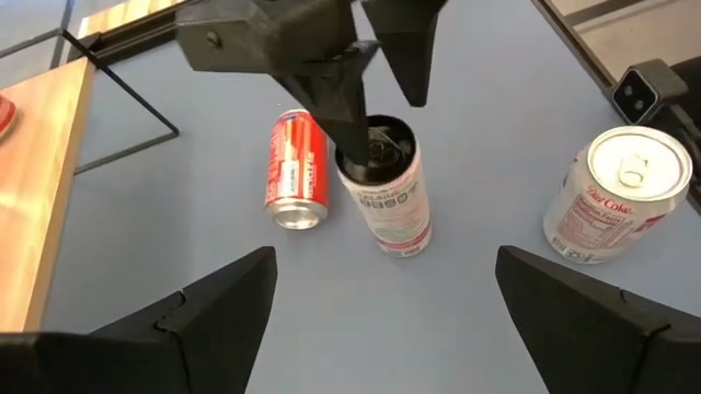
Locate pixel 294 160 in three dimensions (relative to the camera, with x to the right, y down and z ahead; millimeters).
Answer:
(-60, -40, 355)

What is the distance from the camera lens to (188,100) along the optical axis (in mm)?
513

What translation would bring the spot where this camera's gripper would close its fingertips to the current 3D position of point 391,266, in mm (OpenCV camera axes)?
(26, 45, 233)

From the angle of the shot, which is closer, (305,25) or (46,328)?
(305,25)

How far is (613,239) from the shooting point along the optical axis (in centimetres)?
24.9

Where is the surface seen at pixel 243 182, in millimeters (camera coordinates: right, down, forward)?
(-132, -21, 425)

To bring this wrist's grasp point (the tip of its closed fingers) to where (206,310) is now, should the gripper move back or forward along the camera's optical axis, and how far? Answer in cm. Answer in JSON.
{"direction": "back", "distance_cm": 4.3}

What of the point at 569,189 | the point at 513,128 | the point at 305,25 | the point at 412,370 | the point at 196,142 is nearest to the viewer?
the point at 305,25

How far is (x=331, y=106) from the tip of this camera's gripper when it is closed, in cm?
8.6

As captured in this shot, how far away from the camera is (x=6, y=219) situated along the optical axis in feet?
0.920

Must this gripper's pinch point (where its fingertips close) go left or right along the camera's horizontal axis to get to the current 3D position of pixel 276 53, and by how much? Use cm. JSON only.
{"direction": "left", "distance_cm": 3.3}

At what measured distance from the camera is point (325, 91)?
15.8cm

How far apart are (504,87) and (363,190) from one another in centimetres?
27.9

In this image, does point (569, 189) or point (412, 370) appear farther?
point (412, 370)

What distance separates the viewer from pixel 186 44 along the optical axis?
11.8 centimetres

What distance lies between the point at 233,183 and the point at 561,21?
1.456 ft

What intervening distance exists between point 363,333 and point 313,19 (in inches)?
10.96

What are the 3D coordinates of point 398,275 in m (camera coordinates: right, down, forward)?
(0.042, 0.072, 0.337)

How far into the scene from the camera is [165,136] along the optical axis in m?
0.490

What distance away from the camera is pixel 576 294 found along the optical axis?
0.073 metres

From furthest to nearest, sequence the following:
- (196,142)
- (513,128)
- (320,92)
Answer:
1. (196,142)
2. (513,128)
3. (320,92)

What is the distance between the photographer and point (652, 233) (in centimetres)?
30.3

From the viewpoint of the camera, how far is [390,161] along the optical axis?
21.5cm

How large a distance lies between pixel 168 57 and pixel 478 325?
0.592 meters

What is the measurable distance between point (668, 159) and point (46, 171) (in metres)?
0.463

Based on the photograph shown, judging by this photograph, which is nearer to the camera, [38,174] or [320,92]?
[320,92]

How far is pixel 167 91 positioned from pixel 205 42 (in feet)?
1.624
